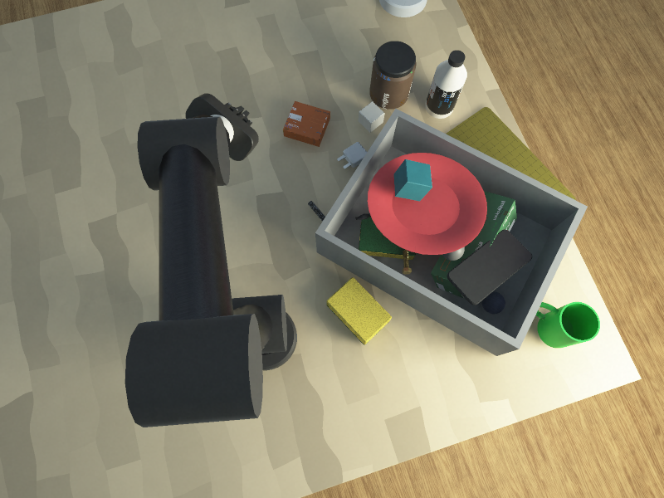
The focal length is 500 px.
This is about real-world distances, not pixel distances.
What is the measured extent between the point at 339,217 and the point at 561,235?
41.3cm

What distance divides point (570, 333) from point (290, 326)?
535 millimetres

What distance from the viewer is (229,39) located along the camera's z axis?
1.17 m

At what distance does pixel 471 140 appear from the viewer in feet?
3.57

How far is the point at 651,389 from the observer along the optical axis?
183.6cm

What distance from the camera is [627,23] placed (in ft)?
7.64

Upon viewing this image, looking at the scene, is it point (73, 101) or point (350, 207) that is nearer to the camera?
point (350, 207)

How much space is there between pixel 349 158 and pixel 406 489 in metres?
1.25

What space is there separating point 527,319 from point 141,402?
66.1 centimetres

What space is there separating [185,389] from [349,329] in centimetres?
57.2

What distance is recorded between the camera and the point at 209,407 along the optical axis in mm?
412

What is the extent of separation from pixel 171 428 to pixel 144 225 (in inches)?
15.91

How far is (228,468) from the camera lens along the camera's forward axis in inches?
35.12

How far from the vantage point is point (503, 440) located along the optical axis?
5.845 ft

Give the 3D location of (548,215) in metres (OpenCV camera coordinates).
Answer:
(0.426, -0.066, 0.987)

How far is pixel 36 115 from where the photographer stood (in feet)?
3.63

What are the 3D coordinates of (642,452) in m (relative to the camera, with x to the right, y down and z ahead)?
(1.094, 0.719, 1.771)

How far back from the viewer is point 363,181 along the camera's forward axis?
3.266 ft

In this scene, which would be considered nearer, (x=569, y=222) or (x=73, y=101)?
(x=569, y=222)

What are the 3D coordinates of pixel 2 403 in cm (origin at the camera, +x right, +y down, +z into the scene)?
(-60.8, 28.5, 92.4)

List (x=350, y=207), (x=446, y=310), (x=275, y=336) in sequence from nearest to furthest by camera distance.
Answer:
1. (x=275, y=336)
2. (x=446, y=310)
3. (x=350, y=207)

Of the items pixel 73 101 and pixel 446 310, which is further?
pixel 73 101

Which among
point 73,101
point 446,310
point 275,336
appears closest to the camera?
point 275,336
